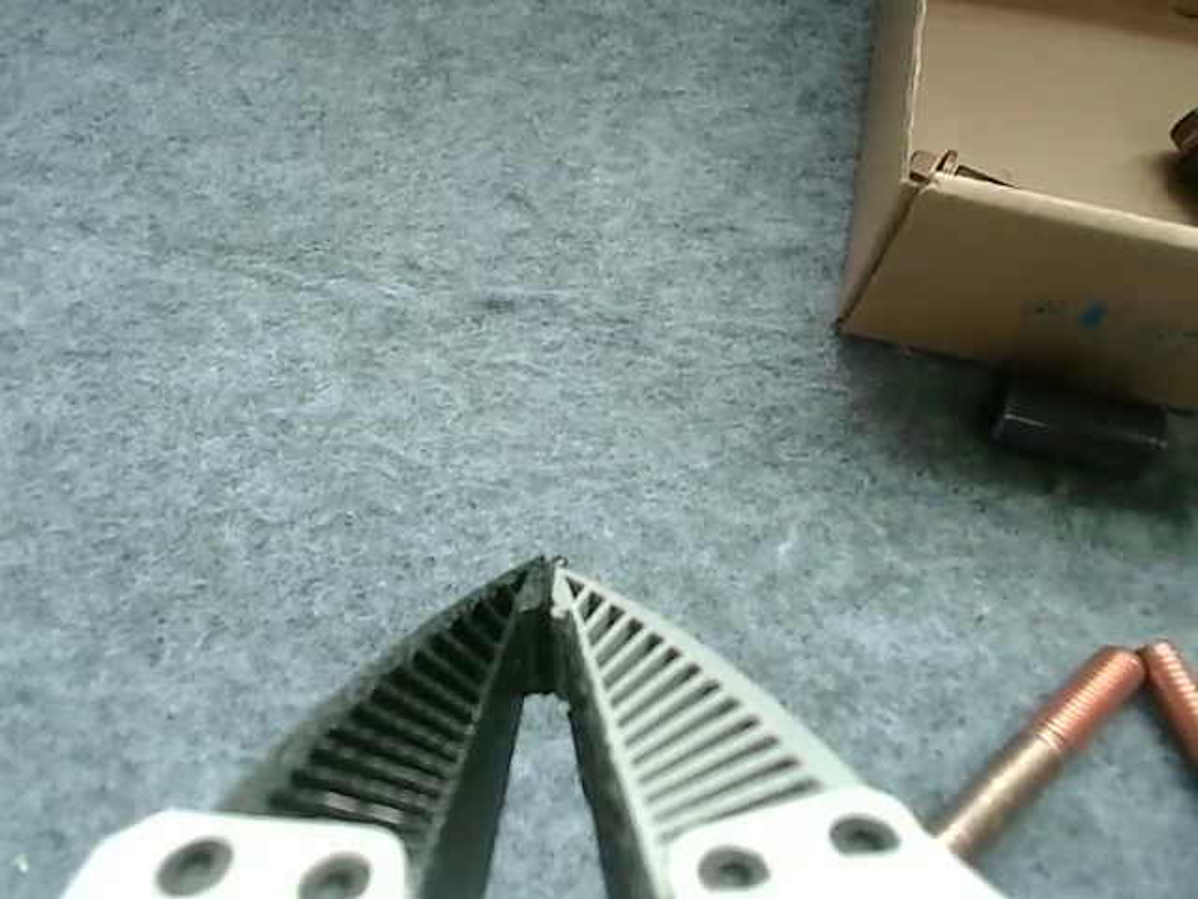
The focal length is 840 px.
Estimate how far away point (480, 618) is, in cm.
11.4
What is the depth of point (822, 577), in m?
0.181
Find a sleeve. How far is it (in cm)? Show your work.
Location: (1077, 422)
Endpoints: (1066, 463), (1085, 393)
Size in pixels = sqrt((1085 - 1066)^2 + (463 - 393)^2) = 73 px
Real size: about 1.6 cm
Depth = focal length * real size / size in pixels = 840 * 1.6 / 73 = 18.4 cm
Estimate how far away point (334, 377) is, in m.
0.200
